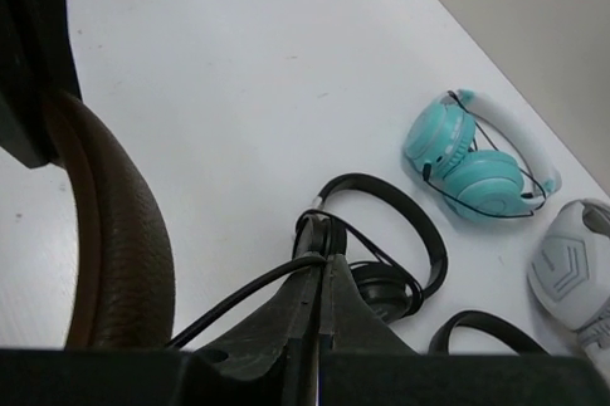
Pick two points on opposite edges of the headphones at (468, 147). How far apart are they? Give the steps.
True span ≈ 16.6 cm
Opposite edges: (427, 106), (532, 211)
Apparent span = √((532 − 427)² + (211 − 106)²) = 148 px
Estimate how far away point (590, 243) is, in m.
0.48
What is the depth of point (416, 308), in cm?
44.4
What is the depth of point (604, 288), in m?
0.45
